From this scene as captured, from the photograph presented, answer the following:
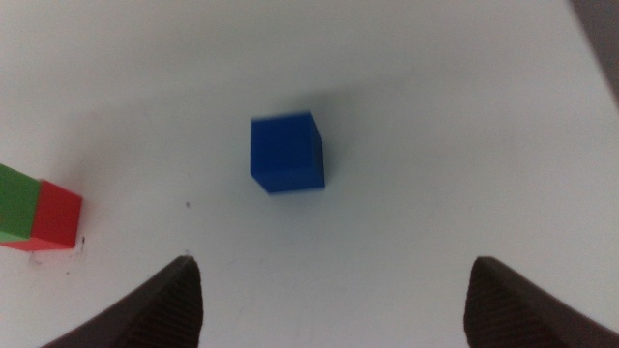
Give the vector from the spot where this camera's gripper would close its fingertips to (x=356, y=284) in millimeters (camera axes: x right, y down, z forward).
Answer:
(34, 52, 221)

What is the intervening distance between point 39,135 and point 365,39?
0.351 m

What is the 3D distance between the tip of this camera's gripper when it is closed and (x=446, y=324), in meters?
0.233

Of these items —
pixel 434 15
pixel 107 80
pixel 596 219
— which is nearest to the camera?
pixel 596 219

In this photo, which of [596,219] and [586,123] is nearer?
[596,219]

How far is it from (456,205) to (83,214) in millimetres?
334

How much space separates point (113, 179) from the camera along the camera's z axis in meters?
0.421

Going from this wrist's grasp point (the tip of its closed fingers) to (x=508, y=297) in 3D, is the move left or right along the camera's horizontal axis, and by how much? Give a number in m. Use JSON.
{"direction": "right", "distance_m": 0.037}

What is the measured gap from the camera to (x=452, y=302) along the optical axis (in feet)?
1.057

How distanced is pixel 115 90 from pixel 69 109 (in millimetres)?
54

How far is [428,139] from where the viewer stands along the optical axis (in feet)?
1.217

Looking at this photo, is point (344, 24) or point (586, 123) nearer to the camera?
point (586, 123)

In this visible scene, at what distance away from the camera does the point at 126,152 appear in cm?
43.0

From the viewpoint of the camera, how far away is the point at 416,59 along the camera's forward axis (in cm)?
40.3

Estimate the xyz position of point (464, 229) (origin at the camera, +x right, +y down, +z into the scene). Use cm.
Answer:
(12.5, 4.1, 33.9)

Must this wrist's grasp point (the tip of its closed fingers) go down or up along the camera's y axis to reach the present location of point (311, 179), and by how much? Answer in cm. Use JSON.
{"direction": "up", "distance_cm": 3.0}

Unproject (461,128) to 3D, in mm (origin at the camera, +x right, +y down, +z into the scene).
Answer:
(134, -41, 369)

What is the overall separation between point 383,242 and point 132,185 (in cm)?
24.0

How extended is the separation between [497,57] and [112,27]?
1.348ft

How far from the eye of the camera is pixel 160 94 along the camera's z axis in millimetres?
450

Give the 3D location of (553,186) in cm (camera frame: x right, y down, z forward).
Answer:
(19.3, 0.8, 33.7)

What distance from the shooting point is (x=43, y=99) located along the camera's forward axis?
48.0 cm

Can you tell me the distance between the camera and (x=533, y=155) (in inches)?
13.74

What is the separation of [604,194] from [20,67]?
596 millimetres

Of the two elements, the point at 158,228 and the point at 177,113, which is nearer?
the point at 158,228

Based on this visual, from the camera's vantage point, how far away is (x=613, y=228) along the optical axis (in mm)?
318

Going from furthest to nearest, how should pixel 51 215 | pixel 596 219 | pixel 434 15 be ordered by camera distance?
pixel 434 15, pixel 51 215, pixel 596 219
